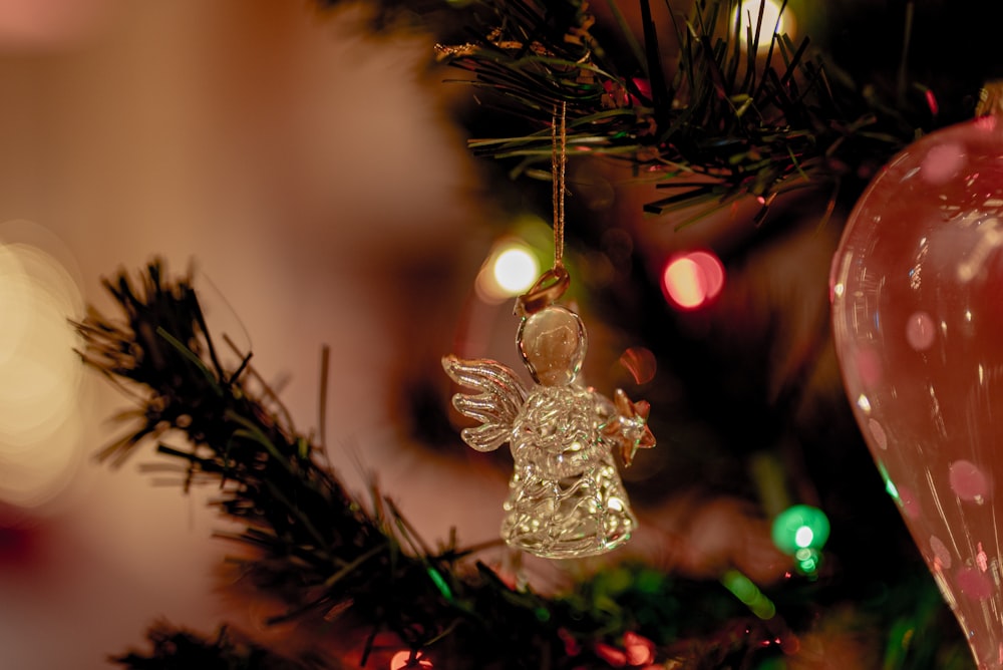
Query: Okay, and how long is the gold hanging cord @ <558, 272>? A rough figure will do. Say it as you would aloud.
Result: Four centimetres.
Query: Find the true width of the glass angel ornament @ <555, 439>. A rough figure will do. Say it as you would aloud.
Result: Four centimetres.
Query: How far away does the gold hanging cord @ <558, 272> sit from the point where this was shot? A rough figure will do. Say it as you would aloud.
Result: Twenty-six centimetres.
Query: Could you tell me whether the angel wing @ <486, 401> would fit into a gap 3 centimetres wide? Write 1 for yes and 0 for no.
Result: 1
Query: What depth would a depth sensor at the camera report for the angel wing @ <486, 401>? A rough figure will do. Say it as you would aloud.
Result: Twenty-seven centimetres.
